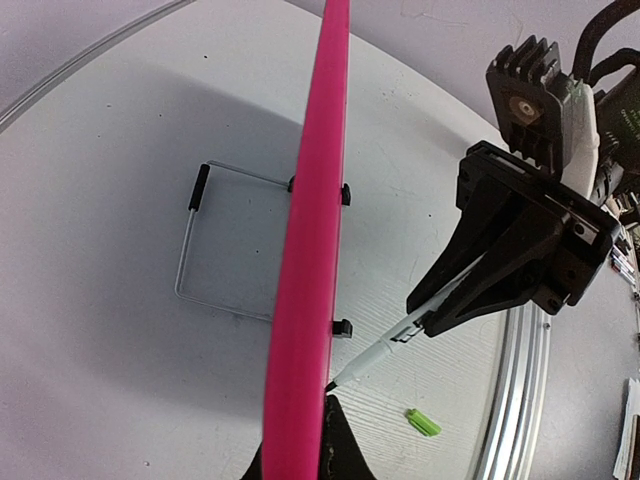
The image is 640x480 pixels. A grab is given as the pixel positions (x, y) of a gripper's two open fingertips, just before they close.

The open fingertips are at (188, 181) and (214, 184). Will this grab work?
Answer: Yes

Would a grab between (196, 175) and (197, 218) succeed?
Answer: No

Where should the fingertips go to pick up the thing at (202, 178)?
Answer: [[185, 184], [214, 193]]

